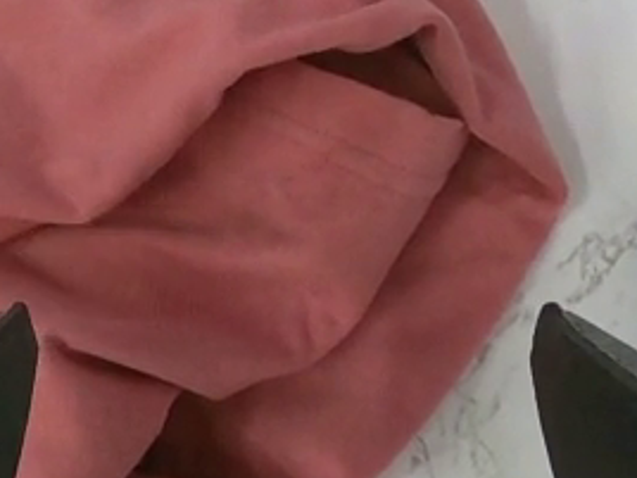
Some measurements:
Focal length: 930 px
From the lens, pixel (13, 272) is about 22.3 centimeters away.
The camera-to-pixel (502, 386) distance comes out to 23.1 centimeters.
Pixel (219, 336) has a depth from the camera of 22.1 centimeters.
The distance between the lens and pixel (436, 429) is 23.4 centimeters.
